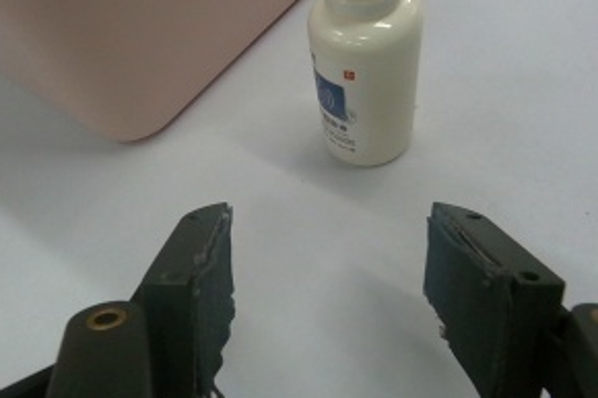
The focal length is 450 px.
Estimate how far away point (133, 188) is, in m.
0.167
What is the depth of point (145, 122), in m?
0.168
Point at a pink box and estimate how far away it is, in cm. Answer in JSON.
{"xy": [104, 36], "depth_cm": 13.8}
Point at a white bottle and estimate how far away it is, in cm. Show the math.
Position in the image: (363, 62)
Opposite edges: (312, 65), (417, 65)
Size in pixels = 417 − 312 = 105 px
Physical size ≈ 2.9 cm
Depth = focal length × physical size ÷ size in pixels = 450 × 2.9 ÷ 105 = 12.4 cm
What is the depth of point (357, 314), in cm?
13.0
